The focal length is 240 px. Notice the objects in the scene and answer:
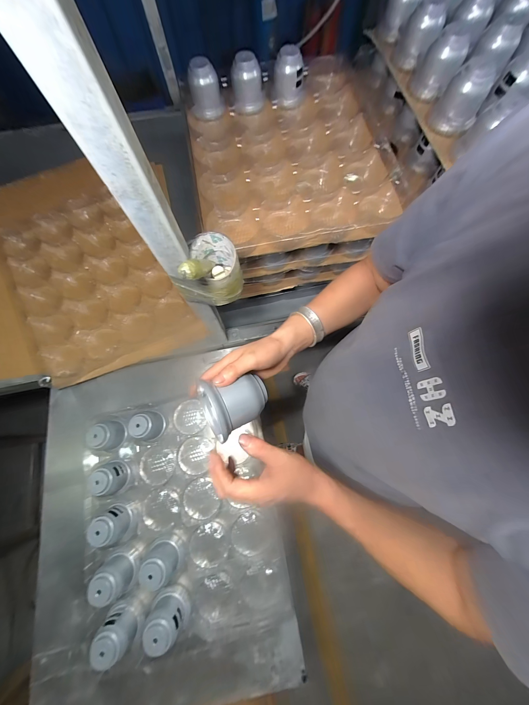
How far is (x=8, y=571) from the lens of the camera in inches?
52.91

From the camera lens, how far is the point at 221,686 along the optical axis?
540 millimetres

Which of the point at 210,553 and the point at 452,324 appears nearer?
the point at 452,324

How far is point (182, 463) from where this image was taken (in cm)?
66.1

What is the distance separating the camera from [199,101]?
59.8cm

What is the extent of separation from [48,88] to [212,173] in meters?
0.45

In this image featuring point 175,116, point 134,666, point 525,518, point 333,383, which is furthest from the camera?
point 175,116

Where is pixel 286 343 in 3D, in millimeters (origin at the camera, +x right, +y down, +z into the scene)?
(33, -13, 355)

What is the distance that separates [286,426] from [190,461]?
0.94m

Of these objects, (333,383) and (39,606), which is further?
(39,606)

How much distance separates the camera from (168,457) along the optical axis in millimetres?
665

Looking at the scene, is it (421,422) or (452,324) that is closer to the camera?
(452,324)

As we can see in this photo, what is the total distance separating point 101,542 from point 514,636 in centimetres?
69.7

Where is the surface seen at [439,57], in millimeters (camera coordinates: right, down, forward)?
(346, -586, 474)

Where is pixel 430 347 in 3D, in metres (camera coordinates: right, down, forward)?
(0.154, -0.004, 0.222)

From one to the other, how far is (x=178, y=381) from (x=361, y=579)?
4.843ft

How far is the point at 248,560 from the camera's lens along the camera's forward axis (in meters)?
0.59

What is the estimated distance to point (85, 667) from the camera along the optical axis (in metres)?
0.56

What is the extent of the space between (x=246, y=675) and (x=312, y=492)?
62.6cm

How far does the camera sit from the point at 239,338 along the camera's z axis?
0.73 meters

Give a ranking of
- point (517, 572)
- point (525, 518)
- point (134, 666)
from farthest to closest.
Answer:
point (134, 666) → point (517, 572) → point (525, 518)

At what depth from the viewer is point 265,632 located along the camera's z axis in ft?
1.84

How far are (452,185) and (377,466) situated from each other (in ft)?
1.01
